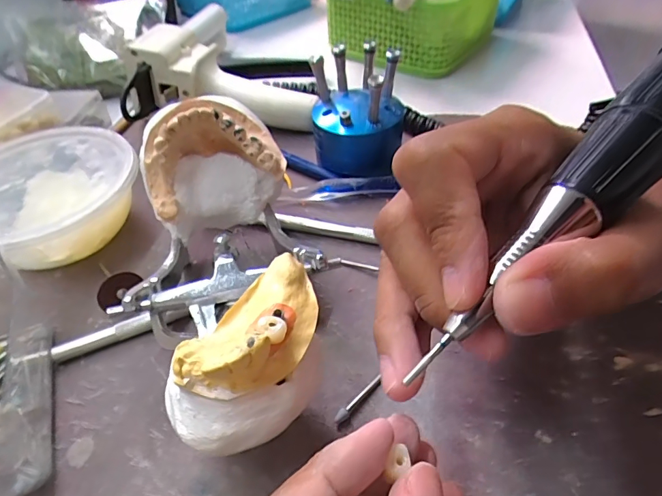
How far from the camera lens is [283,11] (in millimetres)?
538

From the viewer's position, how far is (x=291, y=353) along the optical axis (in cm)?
14.3

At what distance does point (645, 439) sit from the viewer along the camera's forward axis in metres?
0.172

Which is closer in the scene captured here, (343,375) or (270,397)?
(270,397)

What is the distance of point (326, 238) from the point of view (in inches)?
10.13

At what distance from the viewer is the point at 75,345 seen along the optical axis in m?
0.208

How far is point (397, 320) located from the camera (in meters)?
0.139

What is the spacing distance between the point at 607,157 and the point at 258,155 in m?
0.146

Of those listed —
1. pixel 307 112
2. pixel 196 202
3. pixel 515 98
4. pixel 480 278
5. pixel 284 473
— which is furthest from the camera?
pixel 515 98

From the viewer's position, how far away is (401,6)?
1.174ft

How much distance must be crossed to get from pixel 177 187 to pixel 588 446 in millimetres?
216

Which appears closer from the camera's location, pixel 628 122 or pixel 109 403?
pixel 628 122

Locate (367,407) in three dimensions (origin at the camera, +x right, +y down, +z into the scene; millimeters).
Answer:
(16, 68, 187)

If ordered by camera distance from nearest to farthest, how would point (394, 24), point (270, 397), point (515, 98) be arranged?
point (270, 397) < point (394, 24) < point (515, 98)

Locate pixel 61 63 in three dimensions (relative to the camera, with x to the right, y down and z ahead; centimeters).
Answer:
(-23.2, -15.9, 38.0)

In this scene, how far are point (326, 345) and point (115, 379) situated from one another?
9.7cm

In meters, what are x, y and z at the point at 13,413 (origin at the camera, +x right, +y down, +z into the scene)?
(-0.129, 0.067, 0.181)

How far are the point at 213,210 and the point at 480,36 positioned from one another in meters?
0.334

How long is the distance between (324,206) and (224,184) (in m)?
0.072

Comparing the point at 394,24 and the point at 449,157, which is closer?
the point at 449,157

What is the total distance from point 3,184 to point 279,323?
208 mm

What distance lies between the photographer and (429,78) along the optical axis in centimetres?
39.6

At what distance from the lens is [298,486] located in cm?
10.7
